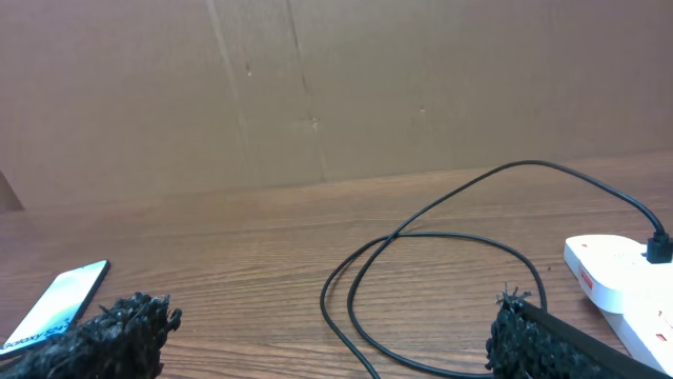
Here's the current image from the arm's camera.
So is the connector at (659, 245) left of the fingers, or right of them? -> right
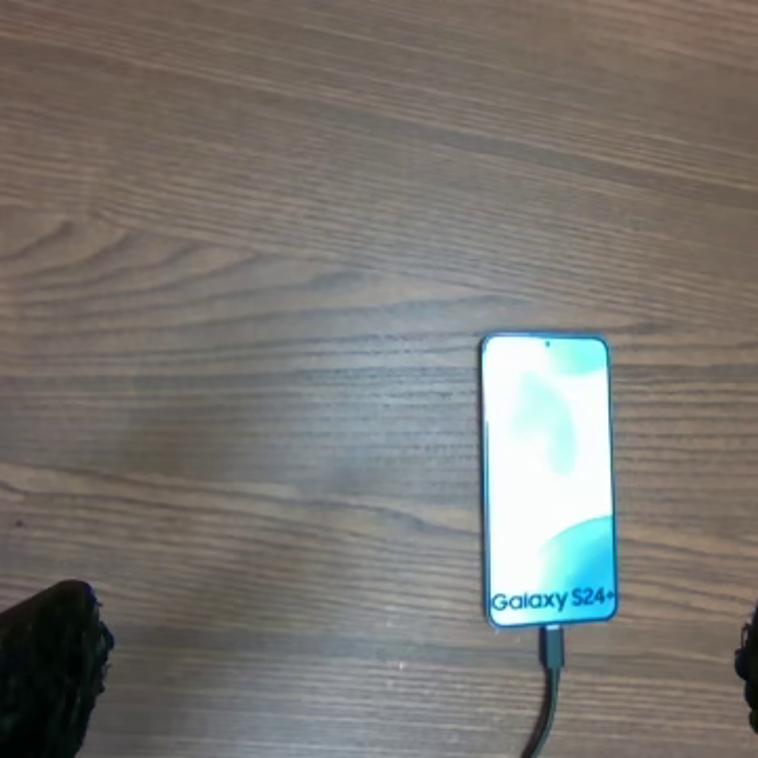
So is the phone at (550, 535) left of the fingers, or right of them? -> right
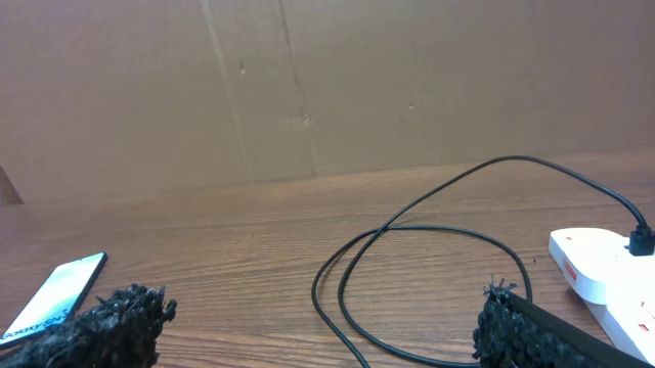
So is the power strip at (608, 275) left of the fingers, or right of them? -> right
